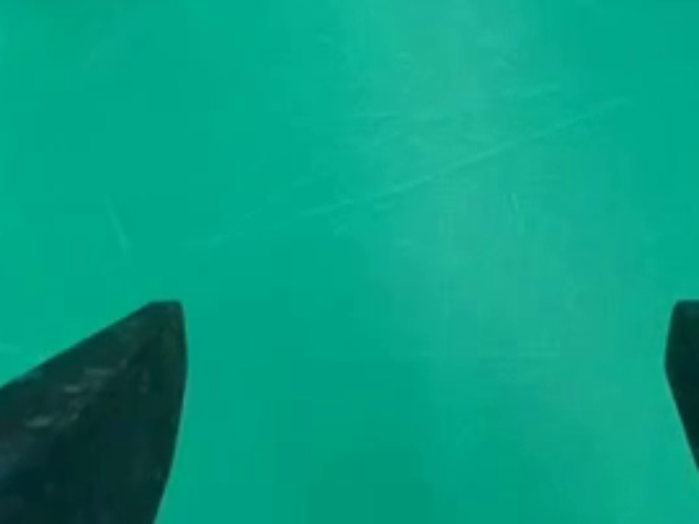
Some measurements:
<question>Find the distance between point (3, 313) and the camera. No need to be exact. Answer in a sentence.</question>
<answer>The camera is 216 mm from point (3, 313).</answer>
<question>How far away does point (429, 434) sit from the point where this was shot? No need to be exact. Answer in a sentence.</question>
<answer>The depth is 209 mm.</answer>
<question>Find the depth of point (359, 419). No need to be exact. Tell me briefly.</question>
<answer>Depth: 210 mm.</answer>
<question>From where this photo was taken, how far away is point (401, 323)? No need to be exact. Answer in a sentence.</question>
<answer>It's roughly 213 mm from the lens.</answer>
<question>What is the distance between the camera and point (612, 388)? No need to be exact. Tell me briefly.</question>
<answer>Roughly 210 mm.</answer>
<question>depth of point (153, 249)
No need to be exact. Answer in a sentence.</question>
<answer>The depth is 218 mm.</answer>
